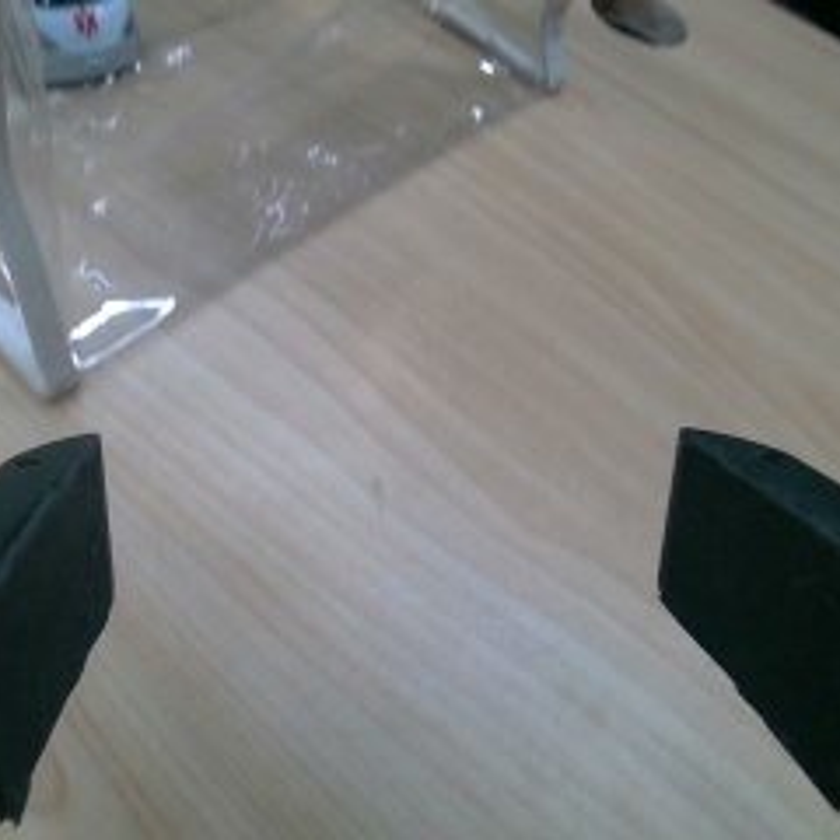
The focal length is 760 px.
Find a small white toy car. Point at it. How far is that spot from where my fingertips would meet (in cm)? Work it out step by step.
Where the fingertips would meet: at (380, 478), depth ≈ 11.2 cm
Small white toy car: at (92, 57), depth ≈ 25.2 cm
Forward = object depth - fingertip depth = 25.2 - 11.2 = 14.0 cm
Right of the fingertips ≈ -8.5 cm
Down from the fingertips ≈ -13.0 cm
Straight-line distance = √(forward² + right² + down²) = √(14.0² + (-8.5)² + (-13.0)²) = 20.9 cm
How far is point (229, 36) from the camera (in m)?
0.294
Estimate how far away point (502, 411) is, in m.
0.224
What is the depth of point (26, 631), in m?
0.073
